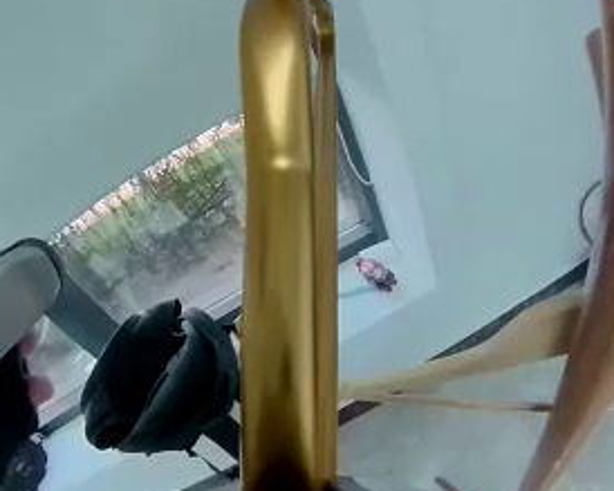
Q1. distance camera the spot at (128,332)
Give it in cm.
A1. about 70.9 centimeters

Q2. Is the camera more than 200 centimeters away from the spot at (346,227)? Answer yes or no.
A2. no

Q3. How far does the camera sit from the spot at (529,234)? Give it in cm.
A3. about 86.8 centimeters

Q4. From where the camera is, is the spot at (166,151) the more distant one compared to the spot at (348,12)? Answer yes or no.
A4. yes

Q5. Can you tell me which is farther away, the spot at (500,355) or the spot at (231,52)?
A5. the spot at (231,52)

